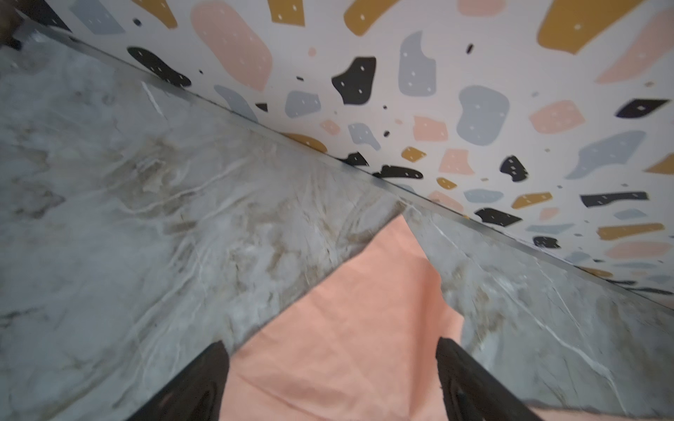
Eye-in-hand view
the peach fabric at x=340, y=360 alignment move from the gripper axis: right: 0.8 cm, then down: 10.7 cm
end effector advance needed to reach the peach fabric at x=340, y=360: 7.3 cm
